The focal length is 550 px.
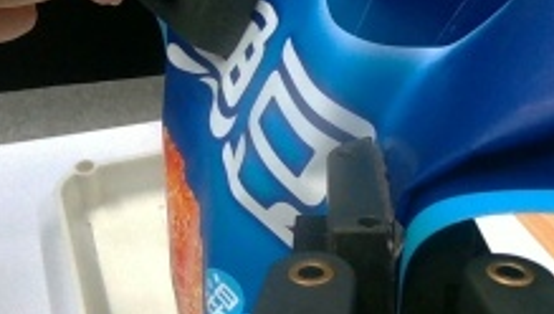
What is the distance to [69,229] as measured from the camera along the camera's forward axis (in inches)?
15.23

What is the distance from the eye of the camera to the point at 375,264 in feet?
0.25

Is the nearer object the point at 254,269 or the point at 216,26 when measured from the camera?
the point at 216,26

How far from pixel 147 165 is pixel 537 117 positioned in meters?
0.39

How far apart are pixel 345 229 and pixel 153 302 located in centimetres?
32.6

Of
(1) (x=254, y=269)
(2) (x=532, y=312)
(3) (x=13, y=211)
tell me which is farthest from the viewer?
(3) (x=13, y=211)

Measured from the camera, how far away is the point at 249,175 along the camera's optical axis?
146mm

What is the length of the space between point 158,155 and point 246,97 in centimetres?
31.3

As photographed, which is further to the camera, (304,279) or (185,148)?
(185,148)

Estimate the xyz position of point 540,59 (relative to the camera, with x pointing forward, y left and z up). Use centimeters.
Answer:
(7.4, -3.7, 1.4)

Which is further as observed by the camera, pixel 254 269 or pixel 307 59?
pixel 254 269

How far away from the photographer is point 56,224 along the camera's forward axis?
424 mm

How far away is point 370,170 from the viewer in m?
0.09

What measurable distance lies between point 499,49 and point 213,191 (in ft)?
0.33

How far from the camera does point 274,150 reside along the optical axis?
0.13 metres

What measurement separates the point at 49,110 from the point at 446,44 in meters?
1.49

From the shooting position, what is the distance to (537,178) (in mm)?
72

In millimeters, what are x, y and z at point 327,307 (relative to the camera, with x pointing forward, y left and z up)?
(64, -6, -18)

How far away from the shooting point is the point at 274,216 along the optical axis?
14.2cm

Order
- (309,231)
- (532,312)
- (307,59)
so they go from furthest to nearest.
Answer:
(307,59)
(309,231)
(532,312)

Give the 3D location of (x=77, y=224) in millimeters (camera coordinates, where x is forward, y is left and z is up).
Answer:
(407, 142, -48)

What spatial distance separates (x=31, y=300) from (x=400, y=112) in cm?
34.8

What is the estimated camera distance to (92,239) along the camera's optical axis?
0.41m
